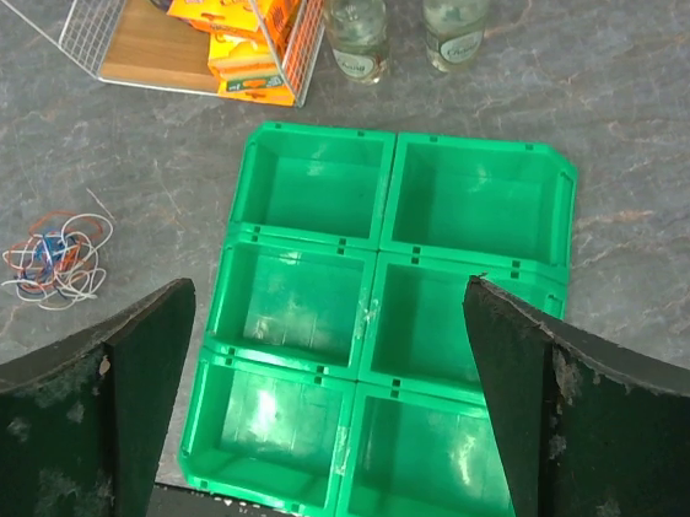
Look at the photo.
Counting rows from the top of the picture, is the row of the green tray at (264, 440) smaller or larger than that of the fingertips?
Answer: Larger.
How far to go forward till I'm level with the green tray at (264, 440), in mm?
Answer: Around 73 millimetres.
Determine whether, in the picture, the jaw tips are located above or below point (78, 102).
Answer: Below.
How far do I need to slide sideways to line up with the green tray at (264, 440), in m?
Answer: Left: 0.071 metres.
